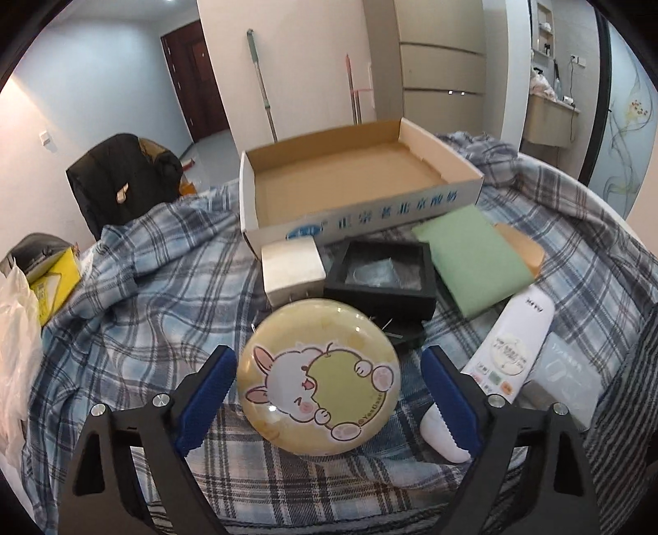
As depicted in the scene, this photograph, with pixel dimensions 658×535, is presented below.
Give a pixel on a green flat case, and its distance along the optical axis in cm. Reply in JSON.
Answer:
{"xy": [473, 263], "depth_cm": 16.8}

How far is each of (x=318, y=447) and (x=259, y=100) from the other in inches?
64.09

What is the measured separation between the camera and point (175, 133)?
2.682 metres

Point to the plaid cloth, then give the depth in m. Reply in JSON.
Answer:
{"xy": [156, 297], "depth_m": 0.198}

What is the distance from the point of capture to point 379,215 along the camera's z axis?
0.687 ft

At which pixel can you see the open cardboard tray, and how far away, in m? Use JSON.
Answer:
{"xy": [369, 215], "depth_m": 0.207}

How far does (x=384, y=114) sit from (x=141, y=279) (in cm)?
151.5

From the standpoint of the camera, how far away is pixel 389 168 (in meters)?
0.296

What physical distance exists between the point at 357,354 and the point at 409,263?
4.14 inches

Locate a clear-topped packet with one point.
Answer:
(563, 378)

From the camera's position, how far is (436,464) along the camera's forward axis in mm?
93

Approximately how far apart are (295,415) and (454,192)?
0.226 metres

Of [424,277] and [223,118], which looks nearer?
[424,277]

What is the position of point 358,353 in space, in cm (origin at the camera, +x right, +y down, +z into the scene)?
(1.2, 2.9, 9.4)

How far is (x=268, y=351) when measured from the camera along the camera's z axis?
0.303ft

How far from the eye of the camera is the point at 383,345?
0.320ft

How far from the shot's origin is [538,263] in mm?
160

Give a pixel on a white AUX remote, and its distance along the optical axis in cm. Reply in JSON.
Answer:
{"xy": [510, 350], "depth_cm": 12.3}

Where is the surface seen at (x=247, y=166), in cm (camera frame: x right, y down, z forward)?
(-10.4, -14.3, 29.1)

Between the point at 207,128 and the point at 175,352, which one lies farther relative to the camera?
the point at 207,128

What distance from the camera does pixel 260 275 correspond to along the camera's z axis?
0.212 metres

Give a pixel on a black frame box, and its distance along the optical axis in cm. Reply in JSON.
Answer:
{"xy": [385, 273], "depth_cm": 17.6}

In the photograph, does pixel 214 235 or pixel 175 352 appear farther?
pixel 214 235
